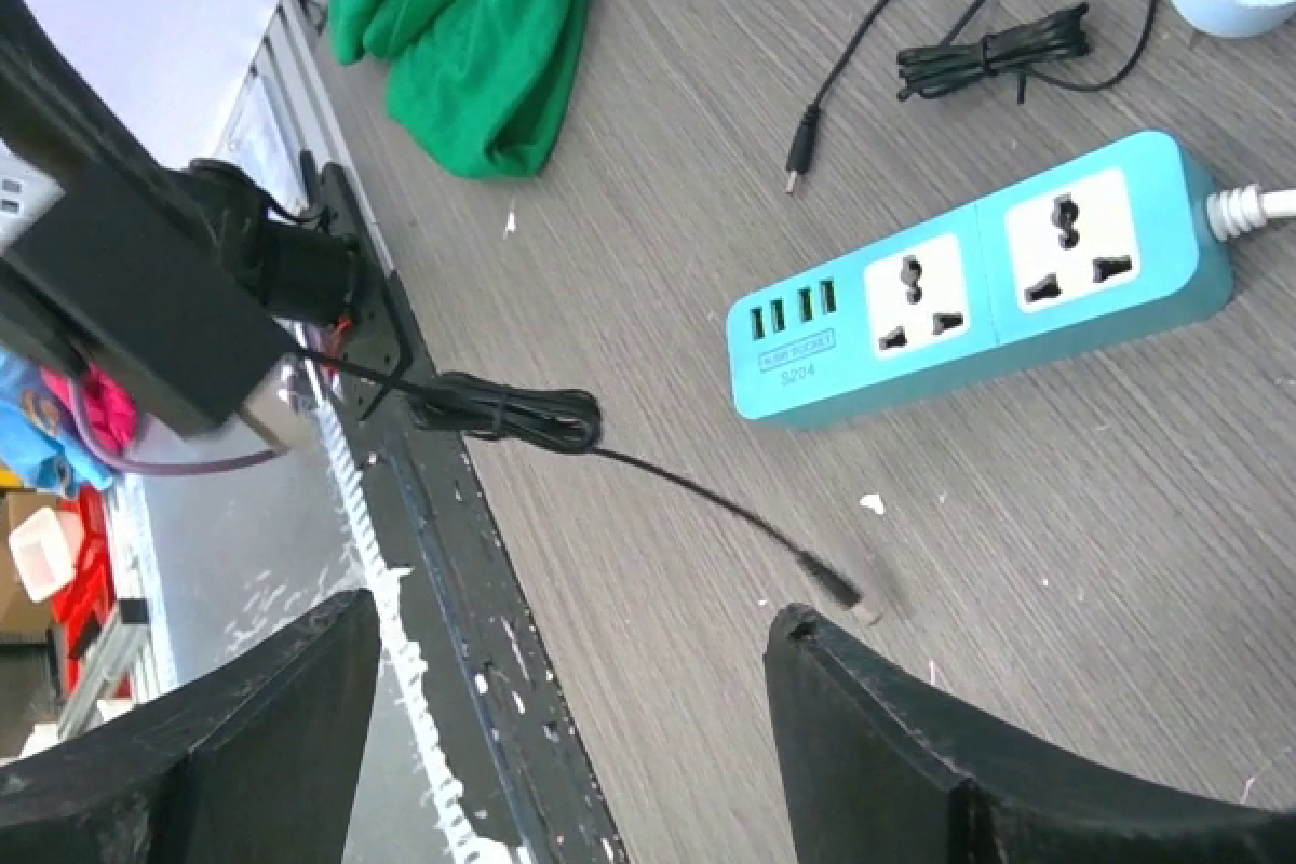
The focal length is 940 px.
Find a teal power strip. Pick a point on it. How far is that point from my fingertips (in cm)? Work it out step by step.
Where the fingertips would meet: pixel (568, 624), depth ~ 14.9 cm
Teal power strip: pixel (1078, 262), depth ~ 26.7 cm
Forward = object depth - fingertip depth = 26.7 - 14.9 = 11.8 cm
Right of the fingertips ~ 14.5 cm
Down from the fingertips ~ -9.0 cm
Straight-line distance = sqrt(forward**2 + right**2 + down**2) = sqrt(11.8**2 + 14.5**2 + (-9.0)**2) = 20.7 cm
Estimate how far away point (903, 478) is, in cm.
33.8
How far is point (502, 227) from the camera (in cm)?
53.0
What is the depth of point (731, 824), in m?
0.39
